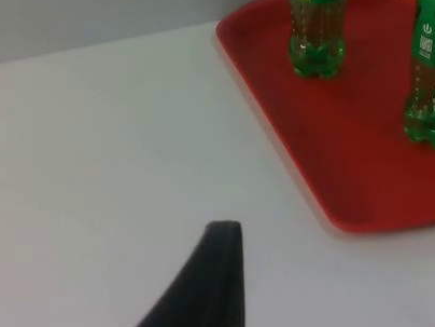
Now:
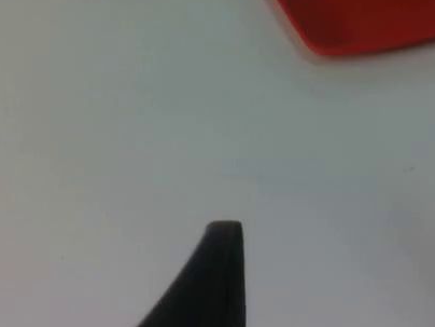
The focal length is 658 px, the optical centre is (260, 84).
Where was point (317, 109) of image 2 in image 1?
[341, 289]
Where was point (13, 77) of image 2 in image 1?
[41, 248]
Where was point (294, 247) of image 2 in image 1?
out of view
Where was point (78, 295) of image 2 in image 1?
out of view
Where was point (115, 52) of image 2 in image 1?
[142, 223]
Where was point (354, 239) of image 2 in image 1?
out of view
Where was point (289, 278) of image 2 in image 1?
out of view
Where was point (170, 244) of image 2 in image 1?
out of view
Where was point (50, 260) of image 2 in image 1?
out of view
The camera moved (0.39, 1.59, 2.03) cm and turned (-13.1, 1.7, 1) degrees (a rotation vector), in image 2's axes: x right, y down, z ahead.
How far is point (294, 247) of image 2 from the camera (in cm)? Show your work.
Match in image 1: out of view, so can't triangulate
Depth ≈ 41.6 cm
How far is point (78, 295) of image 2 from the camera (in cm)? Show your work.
Match in image 1: out of view, so can't triangulate
Depth ≈ 40.0 cm
